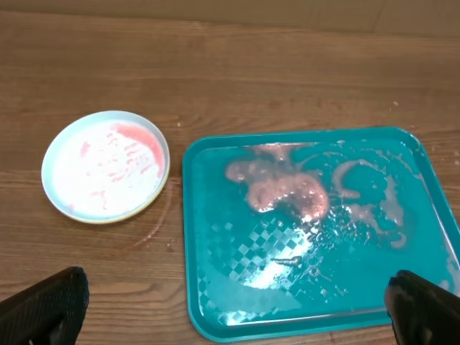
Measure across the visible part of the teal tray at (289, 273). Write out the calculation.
Real size ≈ 40.9 cm
Opposite edges: (185, 242), (452, 216)
Size in pixels = √((452 - 185)² + (242 - 216)²) = 268 px
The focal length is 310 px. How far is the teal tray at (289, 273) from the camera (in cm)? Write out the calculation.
Distance from the camera = focal length × real size / size in pixels = 310 × 40.9 / 268 = 47.3 cm
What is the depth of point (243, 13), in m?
0.66
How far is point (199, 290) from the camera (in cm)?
41.5
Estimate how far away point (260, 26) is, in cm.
67.2
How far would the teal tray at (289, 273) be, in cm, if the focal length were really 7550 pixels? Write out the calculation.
Distance from the camera = focal length × real size / size in pixels = 7550 × 40.9 / 268 = 1152.2 cm
